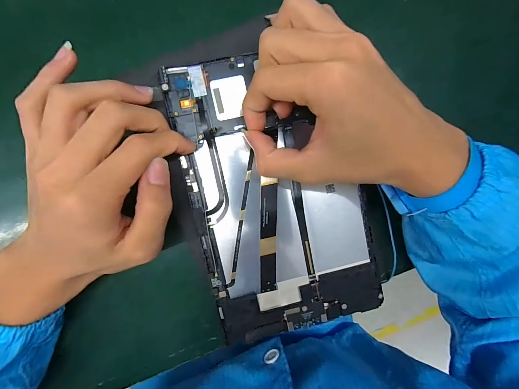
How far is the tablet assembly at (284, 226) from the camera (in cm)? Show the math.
Endpoints: (238, 55), (312, 324)
True span ~ 23.9 cm
Apparent span = sqrt((312 - 238)**2 + (324 - 55)**2) = 279 px
Focal length ~ 260 px
Distance = focal length * true span / apparent span = 260 * 23.9 / 279 = 22.3 cm
